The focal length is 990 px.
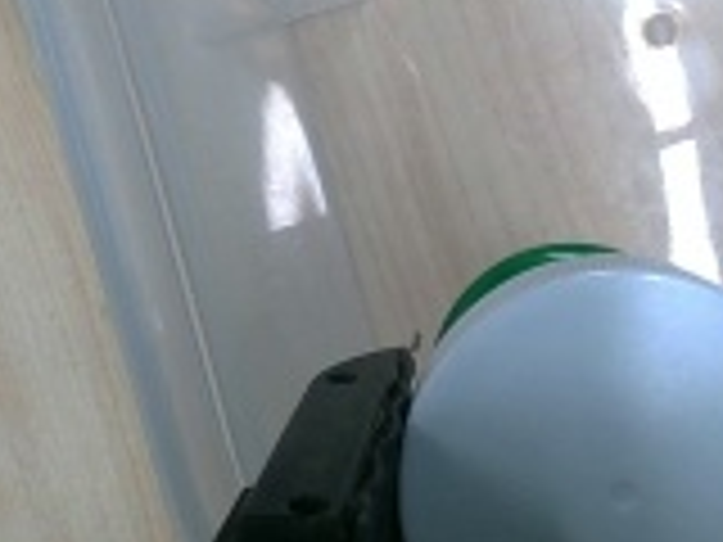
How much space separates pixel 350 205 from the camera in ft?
0.633

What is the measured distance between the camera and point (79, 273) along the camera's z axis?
20.2 centimetres

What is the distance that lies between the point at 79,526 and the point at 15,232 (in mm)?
59

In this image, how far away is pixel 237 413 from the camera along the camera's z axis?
0.199 metres

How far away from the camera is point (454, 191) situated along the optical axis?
0.190 meters

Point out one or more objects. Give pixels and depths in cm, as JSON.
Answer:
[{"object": "white round container", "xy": [616, 476], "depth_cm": 8.3}]

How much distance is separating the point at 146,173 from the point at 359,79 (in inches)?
1.76

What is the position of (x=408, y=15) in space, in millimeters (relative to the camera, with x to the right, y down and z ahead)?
(10, -47, 189)

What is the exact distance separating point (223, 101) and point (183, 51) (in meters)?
0.012

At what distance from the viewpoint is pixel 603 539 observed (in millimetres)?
83

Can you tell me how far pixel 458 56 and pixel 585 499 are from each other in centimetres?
12.1

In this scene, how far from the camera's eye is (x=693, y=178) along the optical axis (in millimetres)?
183

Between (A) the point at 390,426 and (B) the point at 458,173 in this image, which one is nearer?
(A) the point at 390,426

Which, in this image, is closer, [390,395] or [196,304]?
[390,395]

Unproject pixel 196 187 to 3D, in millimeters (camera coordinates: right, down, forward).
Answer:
(-30, -15, 198)

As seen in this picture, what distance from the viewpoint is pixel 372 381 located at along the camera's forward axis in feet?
0.323

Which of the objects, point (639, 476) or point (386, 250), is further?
point (386, 250)

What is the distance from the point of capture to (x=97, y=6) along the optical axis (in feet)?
0.653
